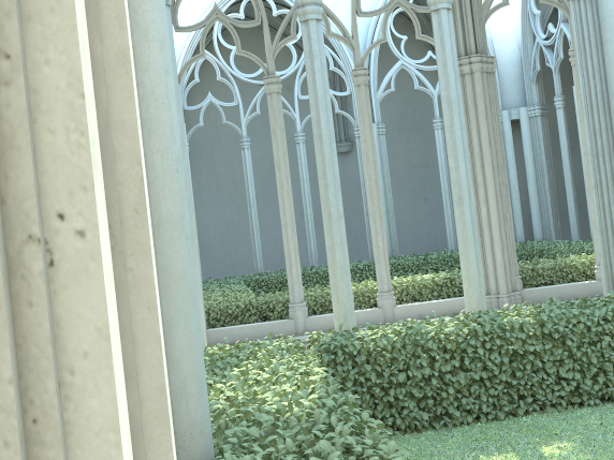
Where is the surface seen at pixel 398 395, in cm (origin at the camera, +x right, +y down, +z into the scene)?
(76, 137, 792)

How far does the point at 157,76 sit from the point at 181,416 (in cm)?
148

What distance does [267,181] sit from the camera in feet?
86.0

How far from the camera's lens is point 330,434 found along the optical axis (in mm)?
4412

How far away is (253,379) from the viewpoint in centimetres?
658

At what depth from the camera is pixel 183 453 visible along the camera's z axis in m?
4.14

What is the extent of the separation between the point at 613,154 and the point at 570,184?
11.7 m

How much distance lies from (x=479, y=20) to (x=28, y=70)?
1401 cm

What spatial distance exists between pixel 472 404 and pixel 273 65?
6939mm

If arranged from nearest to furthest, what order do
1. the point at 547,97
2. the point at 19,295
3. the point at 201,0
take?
the point at 19,295
the point at 201,0
the point at 547,97

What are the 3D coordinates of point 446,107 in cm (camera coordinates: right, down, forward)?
(134, -118, 912)

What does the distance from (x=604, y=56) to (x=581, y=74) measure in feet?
0.95

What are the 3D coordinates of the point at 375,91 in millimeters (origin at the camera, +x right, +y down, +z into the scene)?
(1606, -3261, 22267)

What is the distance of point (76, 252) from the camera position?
1.44ft

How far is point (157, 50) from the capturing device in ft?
13.7

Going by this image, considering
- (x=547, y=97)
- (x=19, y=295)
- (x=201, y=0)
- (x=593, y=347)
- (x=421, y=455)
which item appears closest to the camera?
(x=19, y=295)

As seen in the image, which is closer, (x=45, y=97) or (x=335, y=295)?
(x=45, y=97)

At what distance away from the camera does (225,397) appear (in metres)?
5.87

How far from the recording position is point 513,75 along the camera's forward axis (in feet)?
74.9

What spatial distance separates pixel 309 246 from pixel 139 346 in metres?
21.3

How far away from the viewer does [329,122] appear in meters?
8.99

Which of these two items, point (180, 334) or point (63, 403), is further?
point (180, 334)

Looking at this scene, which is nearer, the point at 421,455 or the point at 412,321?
the point at 421,455
